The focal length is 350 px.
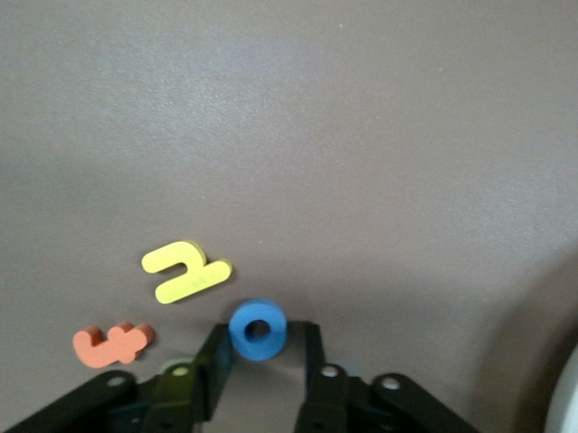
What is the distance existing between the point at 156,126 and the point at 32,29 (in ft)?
0.23

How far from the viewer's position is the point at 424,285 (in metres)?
0.16

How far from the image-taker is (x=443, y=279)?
158 millimetres

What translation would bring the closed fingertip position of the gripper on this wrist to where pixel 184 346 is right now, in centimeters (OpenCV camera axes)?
(-3.7, -0.1, -0.7)

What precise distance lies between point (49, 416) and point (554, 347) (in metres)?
0.20

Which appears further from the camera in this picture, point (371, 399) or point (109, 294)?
point (109, 294)

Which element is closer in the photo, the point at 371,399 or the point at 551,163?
the point at 371,399

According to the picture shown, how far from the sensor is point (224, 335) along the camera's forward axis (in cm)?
14.6

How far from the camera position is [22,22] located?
15.2 cm

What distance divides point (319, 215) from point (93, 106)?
0.365 ft

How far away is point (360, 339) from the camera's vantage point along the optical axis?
6.24 inches

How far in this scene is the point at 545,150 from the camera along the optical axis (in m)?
0.16

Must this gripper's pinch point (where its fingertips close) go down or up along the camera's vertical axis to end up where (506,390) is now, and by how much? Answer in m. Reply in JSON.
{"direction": "down", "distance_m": 0.019}

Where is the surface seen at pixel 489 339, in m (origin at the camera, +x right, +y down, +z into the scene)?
(0.091, 0.056, 0.158)

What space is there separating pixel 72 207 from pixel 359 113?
135mm

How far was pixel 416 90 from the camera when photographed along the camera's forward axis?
6.14 inches

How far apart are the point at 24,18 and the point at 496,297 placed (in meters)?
0.24

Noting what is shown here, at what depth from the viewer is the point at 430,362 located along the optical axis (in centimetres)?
15.9

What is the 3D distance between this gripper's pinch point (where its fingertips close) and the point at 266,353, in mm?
18

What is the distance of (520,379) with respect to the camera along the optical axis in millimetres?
158

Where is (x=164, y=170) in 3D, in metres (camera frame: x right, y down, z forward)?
(-0.056, -0.021, 0.155)

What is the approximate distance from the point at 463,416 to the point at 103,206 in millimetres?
189

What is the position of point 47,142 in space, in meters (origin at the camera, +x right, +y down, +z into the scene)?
(-0.108, -0.034, 0.154)

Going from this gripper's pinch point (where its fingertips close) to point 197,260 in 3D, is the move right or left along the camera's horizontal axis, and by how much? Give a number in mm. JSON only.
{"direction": "left", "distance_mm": 29}
